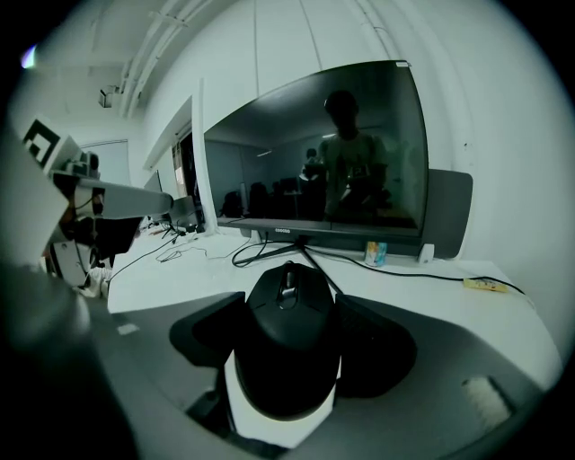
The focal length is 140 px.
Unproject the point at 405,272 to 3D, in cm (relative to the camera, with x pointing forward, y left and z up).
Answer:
(27.1, -29.2, -11.4)

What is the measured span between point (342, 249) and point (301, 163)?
287 mm

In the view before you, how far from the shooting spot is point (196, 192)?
1.395m

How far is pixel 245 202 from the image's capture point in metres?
0.388

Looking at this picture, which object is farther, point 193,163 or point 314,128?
point 193,163

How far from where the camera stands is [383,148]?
188mm

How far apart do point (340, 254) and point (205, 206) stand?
85.1 centimetres

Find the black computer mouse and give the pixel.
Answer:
(286,359)

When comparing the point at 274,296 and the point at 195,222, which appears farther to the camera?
the point at 195,222

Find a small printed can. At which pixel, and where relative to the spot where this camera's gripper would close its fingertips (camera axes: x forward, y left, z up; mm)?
(375,254), offset (198, -221, -15)

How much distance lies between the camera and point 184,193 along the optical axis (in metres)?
1.402

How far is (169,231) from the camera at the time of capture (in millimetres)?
931

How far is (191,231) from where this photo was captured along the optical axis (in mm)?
731

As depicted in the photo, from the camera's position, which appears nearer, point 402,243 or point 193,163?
point 402,243

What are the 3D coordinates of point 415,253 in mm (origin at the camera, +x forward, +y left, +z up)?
(301, -358, -74)

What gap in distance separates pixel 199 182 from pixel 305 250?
822 mm

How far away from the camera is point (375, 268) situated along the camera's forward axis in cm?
31.0

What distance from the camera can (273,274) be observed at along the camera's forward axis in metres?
0.111

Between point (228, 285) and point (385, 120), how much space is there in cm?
48.9
